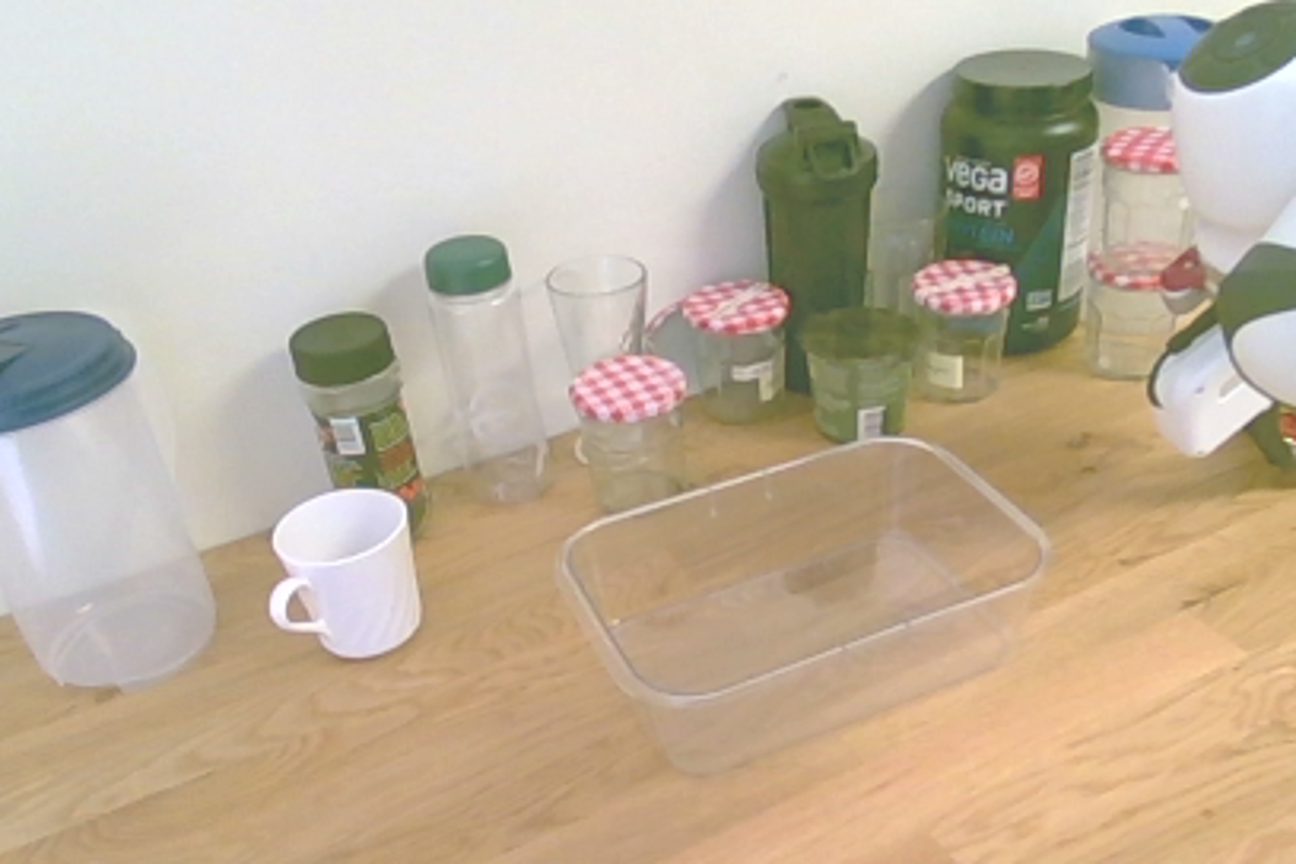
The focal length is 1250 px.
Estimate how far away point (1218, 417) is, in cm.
77.2
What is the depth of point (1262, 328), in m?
0.58
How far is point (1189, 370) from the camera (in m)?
0.74
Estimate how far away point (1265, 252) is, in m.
0.59
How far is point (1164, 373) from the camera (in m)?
0.75
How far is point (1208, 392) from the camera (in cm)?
75.1
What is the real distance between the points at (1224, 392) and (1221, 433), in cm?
3.1
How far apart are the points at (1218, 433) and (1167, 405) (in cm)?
4.3
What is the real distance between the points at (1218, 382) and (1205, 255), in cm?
7.8
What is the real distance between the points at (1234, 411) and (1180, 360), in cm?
6.0
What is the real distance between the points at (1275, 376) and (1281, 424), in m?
0.24
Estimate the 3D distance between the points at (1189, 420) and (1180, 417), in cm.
0.6
